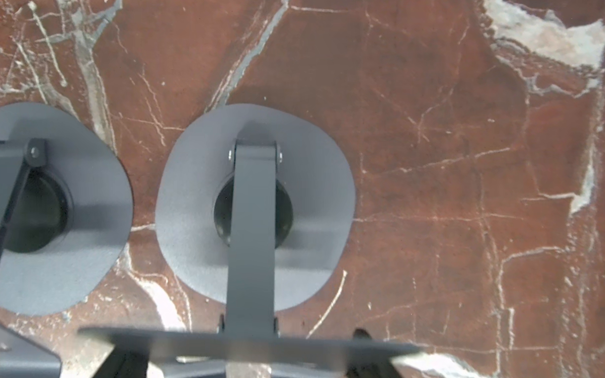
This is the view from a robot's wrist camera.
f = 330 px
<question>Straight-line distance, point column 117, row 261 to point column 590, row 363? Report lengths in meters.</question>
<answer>approximately 0.222 meters</answer>
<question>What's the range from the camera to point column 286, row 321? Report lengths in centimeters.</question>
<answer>approximately 15.8 centimeters</answer>
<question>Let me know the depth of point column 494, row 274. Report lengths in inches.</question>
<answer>approximately 6.9 inches</answer>
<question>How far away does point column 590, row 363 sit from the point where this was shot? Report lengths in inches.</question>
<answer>approximately 7.4 inches</answer>
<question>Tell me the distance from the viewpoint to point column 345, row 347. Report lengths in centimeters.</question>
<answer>approximately 7.2 centimeters</answer>
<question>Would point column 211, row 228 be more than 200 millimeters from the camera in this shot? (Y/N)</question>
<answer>N</answer>
